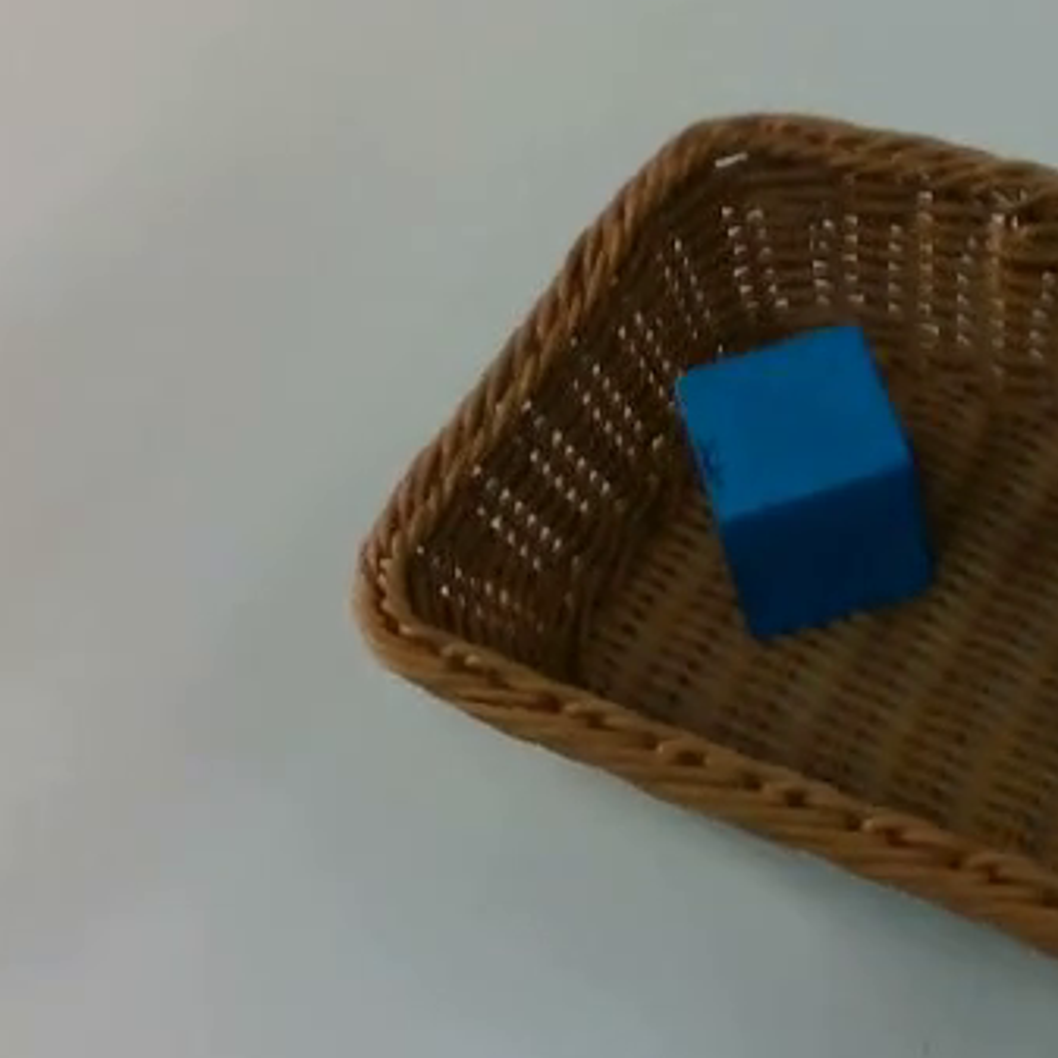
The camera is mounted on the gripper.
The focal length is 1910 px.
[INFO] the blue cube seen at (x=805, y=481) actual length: 70 mm.
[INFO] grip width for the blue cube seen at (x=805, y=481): 49 mm.
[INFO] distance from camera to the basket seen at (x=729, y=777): 414 mm.
